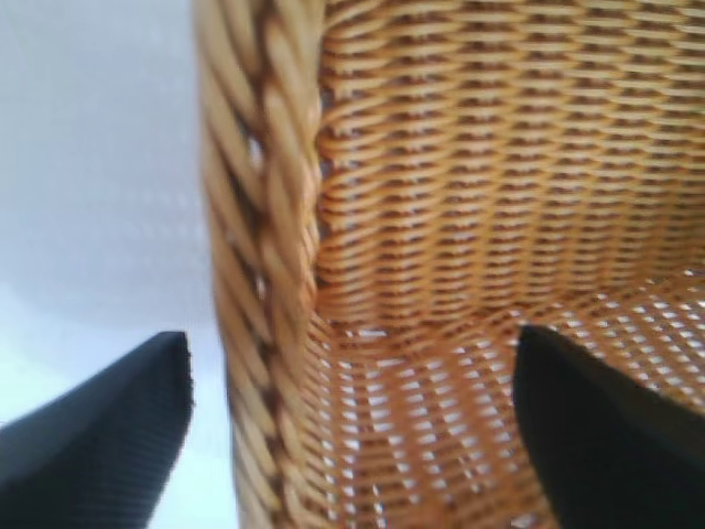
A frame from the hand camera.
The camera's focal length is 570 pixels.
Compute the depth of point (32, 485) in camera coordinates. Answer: 6.7 cm.
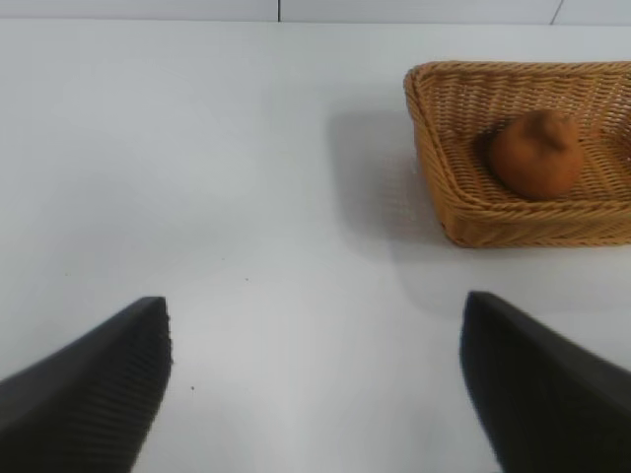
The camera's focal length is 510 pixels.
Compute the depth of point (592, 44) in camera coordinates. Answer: 69.5 cm.
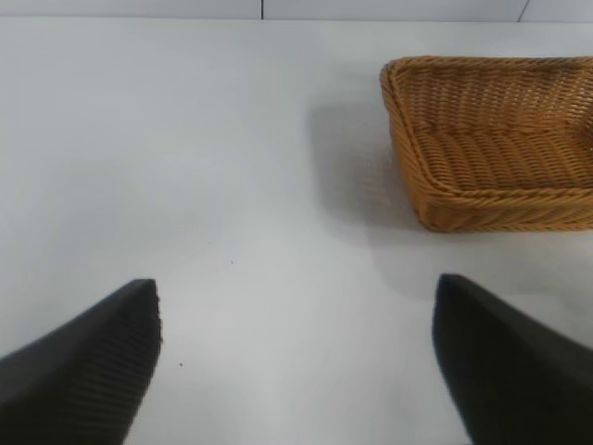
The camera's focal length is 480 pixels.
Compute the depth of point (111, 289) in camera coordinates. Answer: 39.9 cm.
